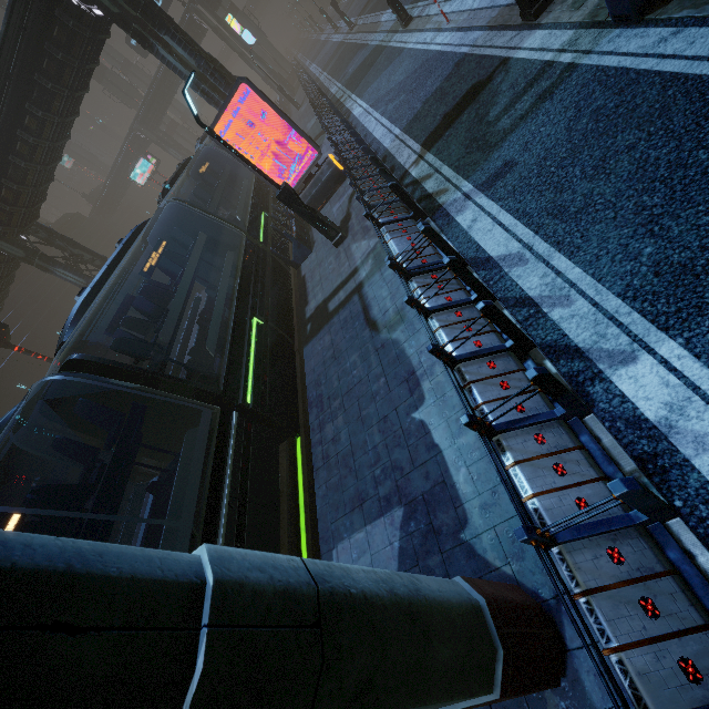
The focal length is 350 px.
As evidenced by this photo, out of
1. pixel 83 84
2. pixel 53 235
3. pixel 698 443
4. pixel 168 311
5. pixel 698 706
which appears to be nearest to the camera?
pixel 698 706

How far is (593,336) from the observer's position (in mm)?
4500

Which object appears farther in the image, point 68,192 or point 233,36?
point 68,192

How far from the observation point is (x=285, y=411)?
8648 millimetres

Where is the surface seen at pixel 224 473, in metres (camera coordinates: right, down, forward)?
(-2.29, 2.09, 6.23)

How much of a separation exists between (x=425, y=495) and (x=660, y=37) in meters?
8.28

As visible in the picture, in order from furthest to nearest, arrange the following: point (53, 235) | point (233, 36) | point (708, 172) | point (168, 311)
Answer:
point (233, 36), point (53, 235), point (168, 311), point (708, 172)

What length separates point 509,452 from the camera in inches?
153

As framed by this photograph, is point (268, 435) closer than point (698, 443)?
No

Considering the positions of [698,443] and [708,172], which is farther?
[708,172]

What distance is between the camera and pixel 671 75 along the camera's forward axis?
5.30 m

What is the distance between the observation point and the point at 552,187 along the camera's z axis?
609 cm

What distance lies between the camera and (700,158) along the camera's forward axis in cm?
447

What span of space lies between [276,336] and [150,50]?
49.5 ft

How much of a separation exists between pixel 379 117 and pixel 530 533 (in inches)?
643

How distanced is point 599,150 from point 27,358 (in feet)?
127

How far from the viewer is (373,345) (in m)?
7.96

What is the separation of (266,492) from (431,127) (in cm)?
1093

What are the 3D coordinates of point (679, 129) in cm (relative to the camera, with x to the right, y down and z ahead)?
(445, -308, 485)

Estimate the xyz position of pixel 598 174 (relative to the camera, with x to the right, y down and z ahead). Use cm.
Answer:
(379, -279, 550)

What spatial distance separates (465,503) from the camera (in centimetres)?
479

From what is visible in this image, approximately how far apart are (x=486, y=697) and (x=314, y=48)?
216 ft

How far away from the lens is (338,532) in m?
6.28
